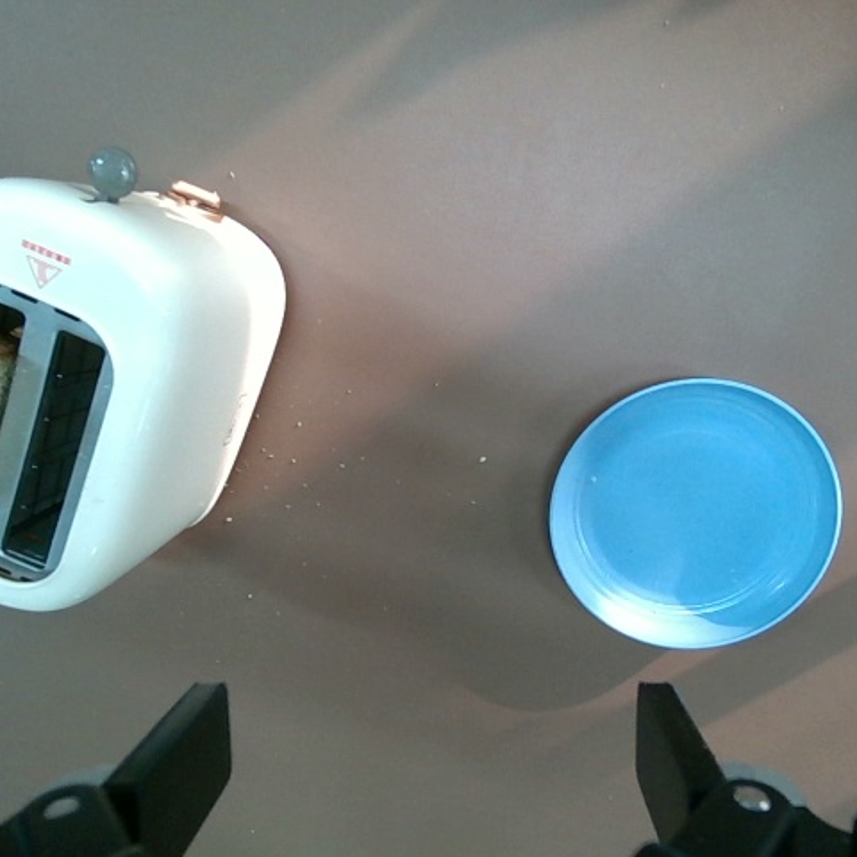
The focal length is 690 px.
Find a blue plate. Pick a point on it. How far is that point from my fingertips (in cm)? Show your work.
Where the fingertips would meet: pixel (435, 697), depth: about 16.4 cm
Blue plate: pixel (697, 509), depth: about 49.8 cm
Forward = object depth - fingertip depth = 49.8 - 16.4 = 33.4 cm
Right of the fingertips: about 16.7 cm
Down from the fingertips: about -0.9 cm
Straight-line distance = sqrt(forward^2 + right^2 + down^2) = sqrt(33.4^2 + 16.7^2 + (-0.9)^2) = 37.4 cm
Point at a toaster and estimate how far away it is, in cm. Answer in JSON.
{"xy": [141, 302], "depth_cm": 32.3}
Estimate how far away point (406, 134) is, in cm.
45.0
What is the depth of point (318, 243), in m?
0.47
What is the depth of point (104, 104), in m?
0.46
